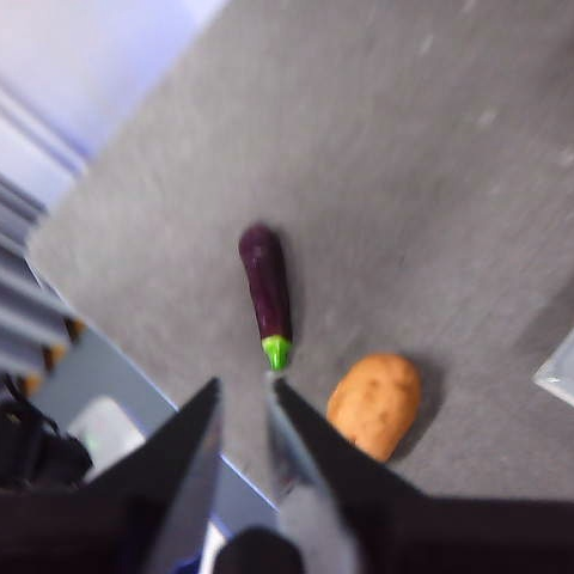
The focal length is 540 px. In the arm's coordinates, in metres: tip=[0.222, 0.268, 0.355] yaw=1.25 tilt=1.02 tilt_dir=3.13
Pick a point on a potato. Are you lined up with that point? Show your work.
Potato: pixel (376, 405)
Going straight down, the gripper lands at: (452, 554)
Offset right in the picture ≈ -0.030 m
Offset up in the picture ≈ 0.096 m
Picture right, in the arm's axes = (cos(yaw), sin(yaw)) = (cos(1.25), sin(1.25)) = (0.315, 0.949)
Picture up, in the arm's axes = (-sin(yaw), cos(yaw)) = (-0.949, 0.315)
Move = offset right × picture right + offset up × picture up = -0.030 × (0.315, 0.949) + 0.096 × (-0.949, 0.315) = (-0.101, 0.002) m
Goal = tip + move = (0.222, 0.268) + (-0.101, 0.002) = (0.121, 0.270) m
Distance to move = √((-0.101)² + 0.002²) = 0.101 m
Lined up (within 0.02 m)? 0.101 ≥ 0.02, so no
